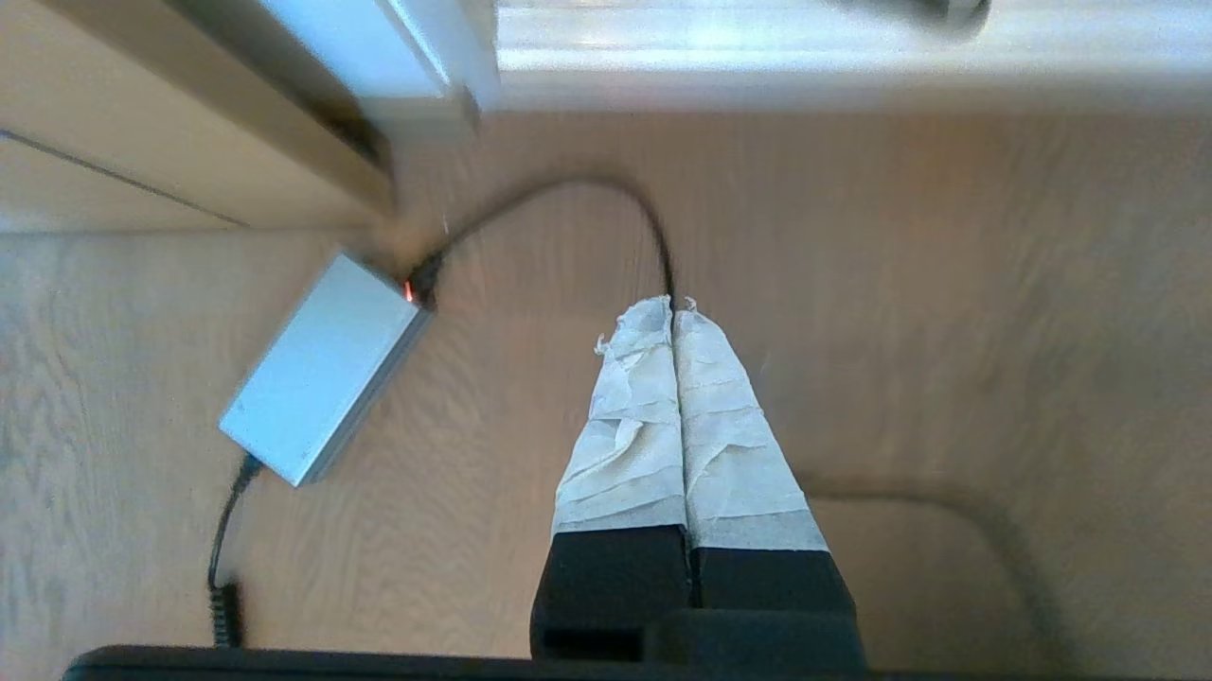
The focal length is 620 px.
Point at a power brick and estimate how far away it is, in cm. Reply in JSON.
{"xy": [323, 369], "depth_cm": 59.2}
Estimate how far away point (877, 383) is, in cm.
62.3
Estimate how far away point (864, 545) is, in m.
0.62
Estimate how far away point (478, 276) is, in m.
0.65
